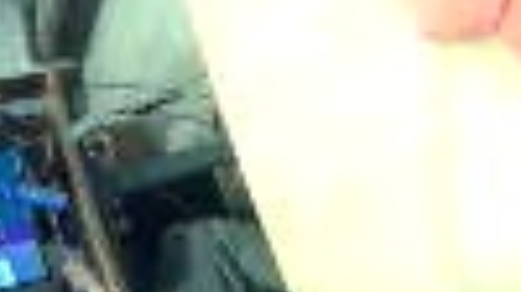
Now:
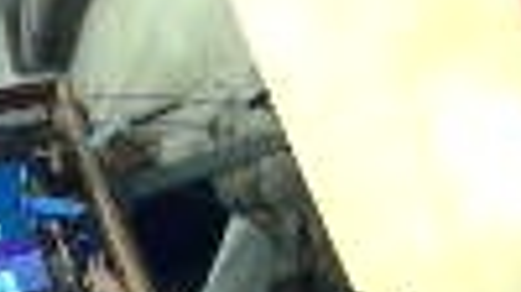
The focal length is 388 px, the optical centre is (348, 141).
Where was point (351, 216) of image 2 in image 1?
[290, 237]
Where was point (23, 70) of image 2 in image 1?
[38, 59]
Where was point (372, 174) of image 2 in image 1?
[308, 190]
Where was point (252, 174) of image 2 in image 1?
hidden
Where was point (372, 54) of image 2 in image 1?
[304, 43]
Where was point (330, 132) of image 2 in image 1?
[265, 137]
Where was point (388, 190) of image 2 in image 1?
[324, 211]
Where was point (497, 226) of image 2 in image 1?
[448, 271]
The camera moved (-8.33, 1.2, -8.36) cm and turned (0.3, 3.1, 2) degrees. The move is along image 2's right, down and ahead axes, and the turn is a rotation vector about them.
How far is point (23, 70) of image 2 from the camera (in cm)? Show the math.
Same point in image 1: (38, 59)
Lens distortion: too large to triangulate
Depth by eye ≈ 328.8 cm
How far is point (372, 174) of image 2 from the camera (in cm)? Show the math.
Same point in image 1: (308, 190)
Lens distortion: small
With the camera's turn undone = (308, 190) rotated by (-0.3, -3.1, -2) degrees = (288, 194)
Parallax in x = 288 - 372 = -84 px
Pixels from centre = 288 - 348 = -60 px
Depth = (focal length * move right - pixels from centre * move ahead) / parallax = (388 * (-8.33) - (-60) * (-8.36)) / (-84) = (-3232.04 - 501.6) / (-84) = -3733.64 / (-84) = 44.4 cm
